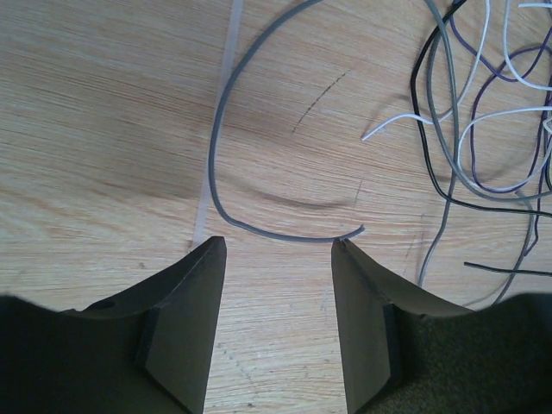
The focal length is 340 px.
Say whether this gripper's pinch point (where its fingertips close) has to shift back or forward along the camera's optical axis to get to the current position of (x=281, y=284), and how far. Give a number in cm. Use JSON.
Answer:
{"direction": "forward", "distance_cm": 5.1}

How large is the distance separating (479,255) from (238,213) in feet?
0.672

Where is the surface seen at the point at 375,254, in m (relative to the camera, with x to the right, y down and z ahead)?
(0.065, 0.032, 0.222)

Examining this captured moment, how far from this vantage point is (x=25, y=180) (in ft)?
0.448

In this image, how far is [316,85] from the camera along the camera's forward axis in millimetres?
171

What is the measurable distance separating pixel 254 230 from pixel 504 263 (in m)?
0.230

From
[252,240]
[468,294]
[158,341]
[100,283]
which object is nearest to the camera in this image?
[158,341]

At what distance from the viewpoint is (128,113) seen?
5.62 inches

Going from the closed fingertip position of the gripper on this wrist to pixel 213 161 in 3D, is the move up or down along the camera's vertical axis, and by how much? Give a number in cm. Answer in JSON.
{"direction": "up", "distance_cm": 3.9}

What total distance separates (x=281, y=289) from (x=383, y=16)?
15.8 cm

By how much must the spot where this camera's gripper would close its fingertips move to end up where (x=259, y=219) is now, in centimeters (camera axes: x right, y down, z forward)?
(-0.3, -1.0, 3.2)

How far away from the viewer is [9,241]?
141 millimetres

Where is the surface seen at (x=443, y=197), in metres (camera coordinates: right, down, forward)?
(0.112, -0.005, 0.225)

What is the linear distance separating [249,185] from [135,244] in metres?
0.062

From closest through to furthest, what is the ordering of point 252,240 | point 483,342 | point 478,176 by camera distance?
point 483,342 < point 252,240 < point 478,176

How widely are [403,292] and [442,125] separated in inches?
6.37

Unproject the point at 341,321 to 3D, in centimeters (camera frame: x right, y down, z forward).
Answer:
(2.3, 4.1, 11.9)

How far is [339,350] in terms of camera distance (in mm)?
238

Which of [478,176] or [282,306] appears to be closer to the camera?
[282,306]

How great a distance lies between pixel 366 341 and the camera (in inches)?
3.35

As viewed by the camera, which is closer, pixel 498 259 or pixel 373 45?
pixel 373 45

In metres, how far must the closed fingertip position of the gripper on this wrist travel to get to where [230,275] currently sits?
0.046

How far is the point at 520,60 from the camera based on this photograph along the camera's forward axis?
214 millimetres

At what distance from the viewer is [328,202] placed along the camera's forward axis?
0.641 ft

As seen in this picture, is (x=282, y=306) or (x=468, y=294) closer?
(x=282, y=306)

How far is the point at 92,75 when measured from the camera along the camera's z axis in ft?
0.440

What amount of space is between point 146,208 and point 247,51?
0.086m
